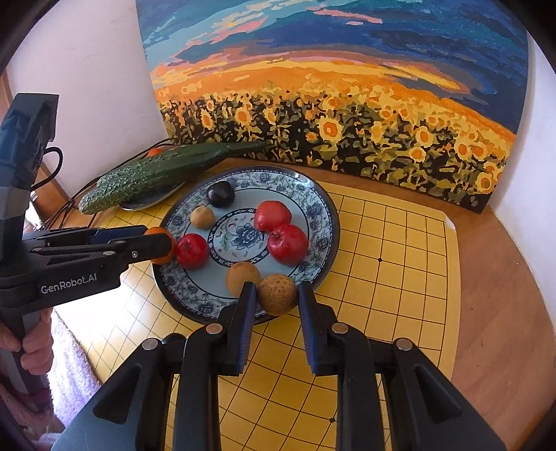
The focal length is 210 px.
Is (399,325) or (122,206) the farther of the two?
(122,206)

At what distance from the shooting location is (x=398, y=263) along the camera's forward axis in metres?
0.16

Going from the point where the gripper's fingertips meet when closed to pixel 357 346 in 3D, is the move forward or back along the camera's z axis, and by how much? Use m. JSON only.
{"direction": "back", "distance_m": 0.065}

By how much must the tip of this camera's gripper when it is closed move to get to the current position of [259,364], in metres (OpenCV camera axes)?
(-0.015, 0.058, 0.002)

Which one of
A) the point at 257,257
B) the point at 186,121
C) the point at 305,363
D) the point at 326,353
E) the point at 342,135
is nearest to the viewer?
the point at 326,353

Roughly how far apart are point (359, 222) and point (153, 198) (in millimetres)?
241

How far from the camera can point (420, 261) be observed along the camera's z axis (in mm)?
159

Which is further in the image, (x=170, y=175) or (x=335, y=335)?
(x=170, y=175)

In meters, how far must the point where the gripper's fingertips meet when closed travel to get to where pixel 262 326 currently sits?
0.04

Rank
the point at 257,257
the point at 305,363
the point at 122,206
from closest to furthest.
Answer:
the point at 305,363
the point at 257,257
the point at 122,206

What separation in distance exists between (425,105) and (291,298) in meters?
0.21

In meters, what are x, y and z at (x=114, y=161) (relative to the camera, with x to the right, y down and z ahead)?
(-0.356, -0.155, 0.344)

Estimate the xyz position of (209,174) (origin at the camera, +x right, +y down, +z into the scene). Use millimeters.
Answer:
(-94, -79, 274)

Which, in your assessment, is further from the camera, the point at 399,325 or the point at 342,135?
the point at 342,135

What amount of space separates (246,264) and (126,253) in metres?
0.09

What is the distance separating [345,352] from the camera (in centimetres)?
6.3

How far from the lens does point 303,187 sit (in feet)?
0.69

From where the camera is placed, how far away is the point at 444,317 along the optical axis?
0.411 ft

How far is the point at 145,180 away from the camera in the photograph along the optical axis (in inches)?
8.54

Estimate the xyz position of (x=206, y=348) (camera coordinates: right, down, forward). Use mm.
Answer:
(-25, 40, 63)

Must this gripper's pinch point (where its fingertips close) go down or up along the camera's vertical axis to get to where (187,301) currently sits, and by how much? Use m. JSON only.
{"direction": "down", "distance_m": 0.019}

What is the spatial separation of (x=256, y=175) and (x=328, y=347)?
0.20 metres

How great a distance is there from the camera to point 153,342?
62 millimetres

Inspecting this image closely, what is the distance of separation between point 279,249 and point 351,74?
177 mm

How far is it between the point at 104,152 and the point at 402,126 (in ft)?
1.72

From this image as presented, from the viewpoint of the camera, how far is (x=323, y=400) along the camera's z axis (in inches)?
4.31

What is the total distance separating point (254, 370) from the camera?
0.13 m
